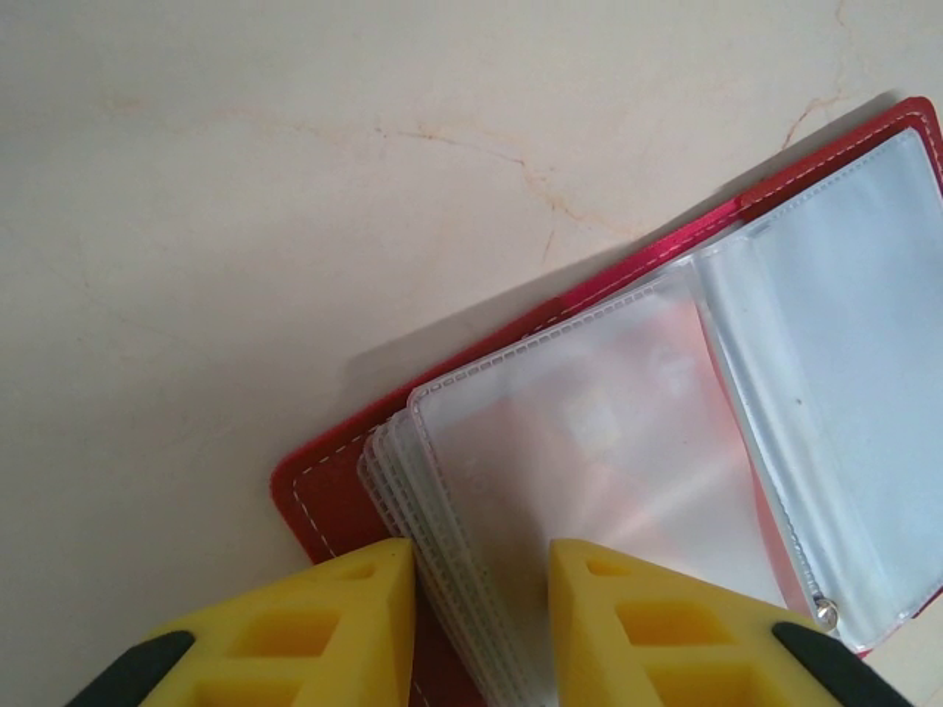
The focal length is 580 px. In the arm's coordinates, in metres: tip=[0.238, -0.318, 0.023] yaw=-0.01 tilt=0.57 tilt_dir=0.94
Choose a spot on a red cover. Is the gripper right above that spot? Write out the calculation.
Red cover: pixel (333, 492)
Spot straight below the gripper: (481, 567)
Error right in the image ~ -0.023 m
Error up in the image ~ 0.013 m
Image right, in the arm's axes = (cos(yaw), sin(yaw)) = (cos(-0.01), sin(-0.01)) = (1.000, -0.010)
Image up, in the arm's axes = (-sin(yaw), cos(yaw)) = (0.010, 1.000)
Move = error right * image right + error up * image up = -0.023 * (1.000, -0.010) + 0.013 * (0.010, 1.000) = (-0.023, 0.013) m
New position = tip + move = (0.238, -0.318) + (-0.023, 0.013) = (0.215, -0.305) m
Distance to move = sqrt((-0.023)**2 + 0.013**2) = 0.026 m
Lined up (within 0.02 m)? 0.026 >= 0.02, so no
